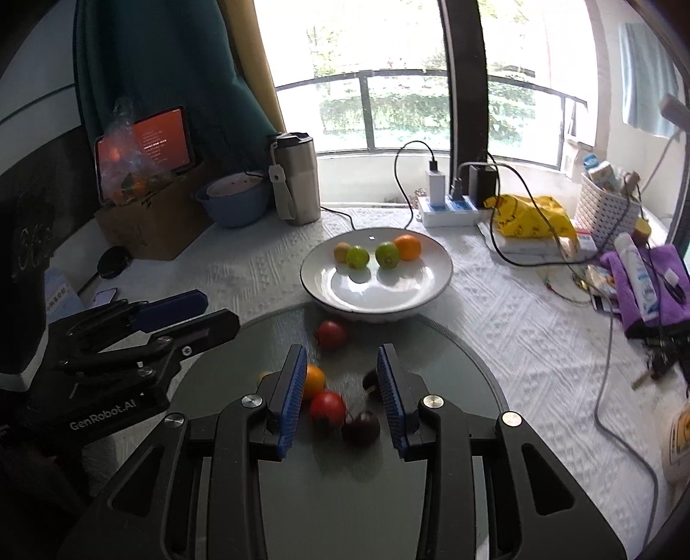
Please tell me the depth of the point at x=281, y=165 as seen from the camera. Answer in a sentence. The estimated depth of the point at x=281, y=165 from the camera is 39 centimetres.
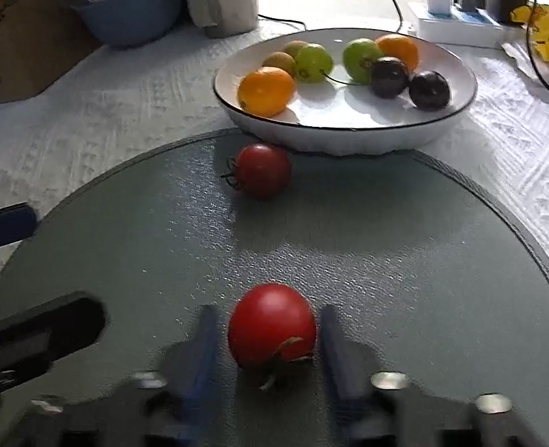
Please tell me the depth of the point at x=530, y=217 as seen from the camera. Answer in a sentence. The estimated depth of the point at x=530, y=217 from the camera is 15 centimetres.
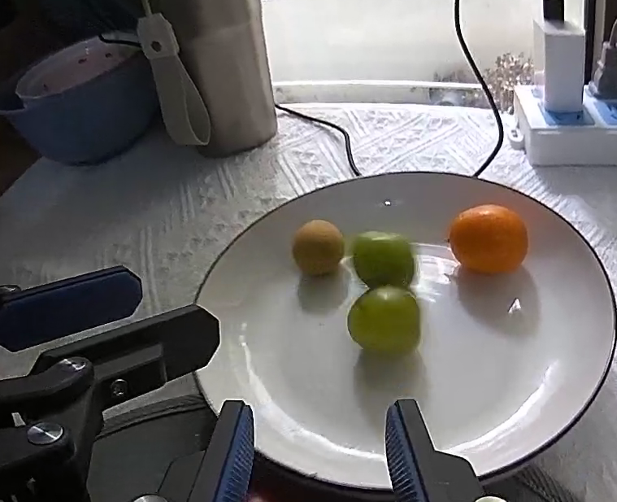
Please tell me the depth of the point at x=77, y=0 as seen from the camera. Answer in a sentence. The estimated depth of the point at x=77, y=0 from the camera is 46 centimetres.
